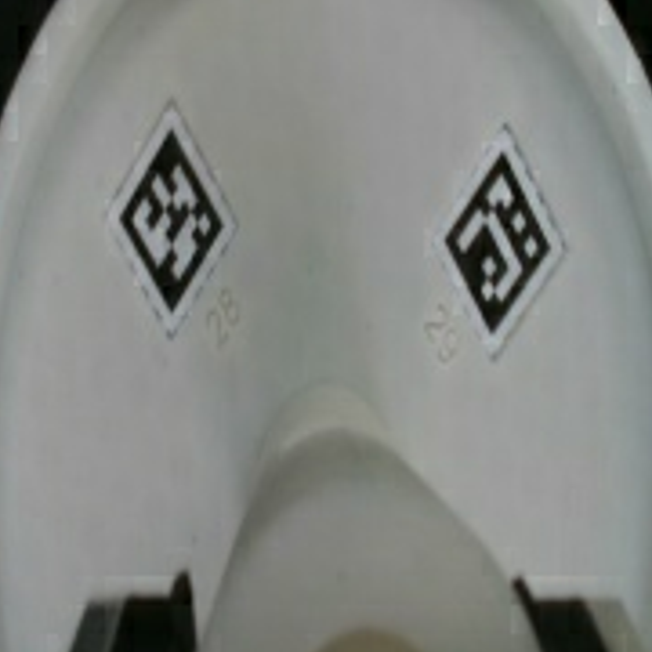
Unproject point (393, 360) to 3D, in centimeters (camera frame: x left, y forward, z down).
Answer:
(-1.9, 16.0, 0.5)

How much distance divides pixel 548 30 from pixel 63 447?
14.6 centimetres

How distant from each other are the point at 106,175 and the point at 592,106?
0.427ft

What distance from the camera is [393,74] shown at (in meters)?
0.155

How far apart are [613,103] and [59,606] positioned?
0.555ft

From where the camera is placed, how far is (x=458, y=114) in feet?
0.511

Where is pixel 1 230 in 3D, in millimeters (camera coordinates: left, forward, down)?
(82, 144, -14)

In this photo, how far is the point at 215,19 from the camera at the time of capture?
0.501 feet

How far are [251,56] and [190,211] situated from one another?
0.029m

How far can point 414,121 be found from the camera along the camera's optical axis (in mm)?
156

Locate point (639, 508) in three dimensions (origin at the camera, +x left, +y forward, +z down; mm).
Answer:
(-88, 162, 29)

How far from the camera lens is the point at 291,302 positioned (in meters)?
0.159

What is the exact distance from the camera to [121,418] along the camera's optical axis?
160 mm

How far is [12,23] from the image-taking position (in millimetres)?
156

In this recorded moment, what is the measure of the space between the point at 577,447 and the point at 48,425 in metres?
0.148

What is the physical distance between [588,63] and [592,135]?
12 mm

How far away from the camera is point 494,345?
6.32 inches

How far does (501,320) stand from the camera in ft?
0.525
